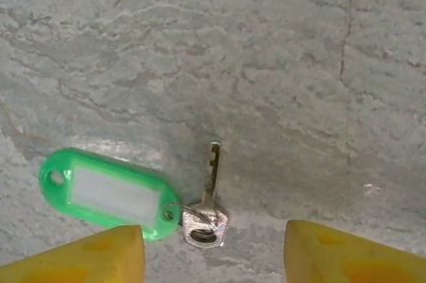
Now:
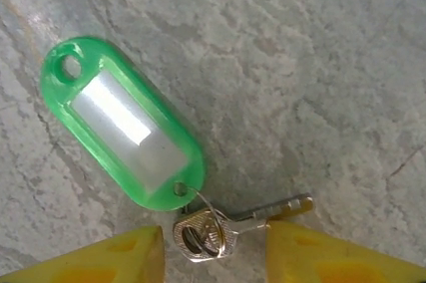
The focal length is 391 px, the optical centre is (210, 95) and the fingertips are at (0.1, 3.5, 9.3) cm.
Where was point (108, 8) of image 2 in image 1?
[89, 97]
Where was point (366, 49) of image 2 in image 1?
[257, 6]
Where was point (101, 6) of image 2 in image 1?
[84, 99]
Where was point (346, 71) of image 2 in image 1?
[256, 29]
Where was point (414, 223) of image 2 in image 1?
[384, 96]
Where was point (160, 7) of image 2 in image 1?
[118, 74]
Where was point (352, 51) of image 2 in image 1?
[250, 14]
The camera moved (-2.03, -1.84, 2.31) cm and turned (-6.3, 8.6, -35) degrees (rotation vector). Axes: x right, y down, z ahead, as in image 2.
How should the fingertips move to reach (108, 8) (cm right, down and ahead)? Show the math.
Same point in image 1: (89, 97)
Lens distortion: small
Corrected for the turn = (89, 97) rotated by (6.3, -8.6, 35) degrees = (58, -38)
Parallax in x = 58 - 108 = -50 px
Pixels from centre = 58 - 210 = -152 px
Depth = (focal length × move right - pixels from centre × move ahead) / parallax = (391 × (-2.03) - (-152) × 2.31) / (-50) = (-793.73 - (-351.12)) / (-50) = -442.61 / (-50) = 8.9 cm
Right of the camera = (x - centre x) × depth / focal length = (108 - 210) × 8.9 / 391 = -2.3 cm
Down from the camera = (y - centre y) × depth / focal length = (8 - 95) × 8.9 / 391 = -2.0 cm
Offset = (right, down, depth) - fingertips = (-2.3, -2.0, 8.9) - (0.1, 3.5, 9.3) = (-2.4, -5.5, -0.4) cm
Between the fingers? no
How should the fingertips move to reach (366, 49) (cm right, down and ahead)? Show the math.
Same point in image 1: (257, 6)
Lens distortion: small
Corrected for the turn = (257, 6) rotated by (6.3, -8.6, 35) degrees = (258, -9)
Parallax in x = 258 - 366 = -108 px
Pixels from centre = 258 - 210 = 48 px
Depth = (focal length × move right - pixels from centre × move ahead) / parallax = (391 × (-2.03) - 48 × 2.31) / (-108) = (-793.73 - 110.88) / (-108) = -904.61 / (-108) = 8.4 cm
Right of the camera = (x - centre x) × depth / focal length = (366 - 210) × 8.4 / 391 = 3.4 cm
Down from the camera = (y - centre y) × depth / focal length = (49 - 95) × 8.4 / 391 = -1.0 cm
Offset = (right, down, depth) - fingertips = (3.4, -1.0, 8.4) - (0.1, 3.5, 9.3) = (3.3, -4.5, -0.9) cm
Between the fingers? no
